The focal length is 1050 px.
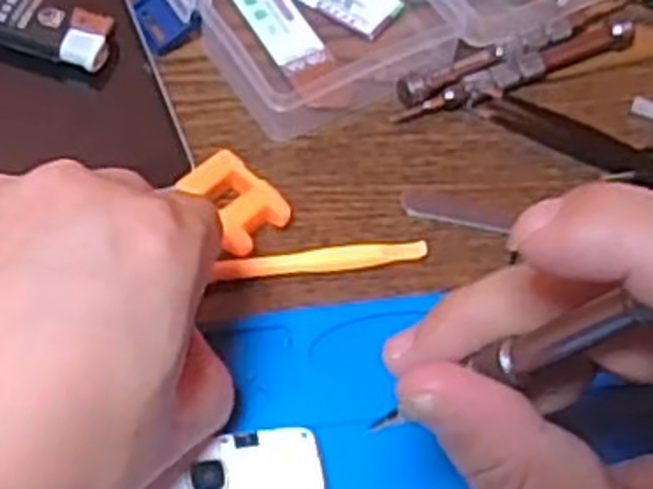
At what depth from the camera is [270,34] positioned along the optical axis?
415 mm

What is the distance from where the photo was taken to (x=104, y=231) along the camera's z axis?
0.821 ft

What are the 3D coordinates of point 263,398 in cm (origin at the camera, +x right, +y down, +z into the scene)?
(-2.0, 4.9, 33.0)

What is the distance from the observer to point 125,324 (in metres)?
0.243

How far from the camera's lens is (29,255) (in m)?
0.244

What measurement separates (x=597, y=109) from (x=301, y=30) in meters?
0.117

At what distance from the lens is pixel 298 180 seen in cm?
38.1

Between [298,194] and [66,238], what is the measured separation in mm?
140

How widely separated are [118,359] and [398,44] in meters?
0.219

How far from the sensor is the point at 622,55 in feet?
1.400

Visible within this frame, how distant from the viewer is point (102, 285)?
0.801 ft

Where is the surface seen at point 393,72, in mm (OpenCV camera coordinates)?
(25, -64, 406)

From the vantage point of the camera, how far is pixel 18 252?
0.244 m

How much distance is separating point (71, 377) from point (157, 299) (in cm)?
2.9

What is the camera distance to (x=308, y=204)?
14.81 inches

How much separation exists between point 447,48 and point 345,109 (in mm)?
49

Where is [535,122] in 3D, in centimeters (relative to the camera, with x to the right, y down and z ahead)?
(7.8, -4.5, 40.1)
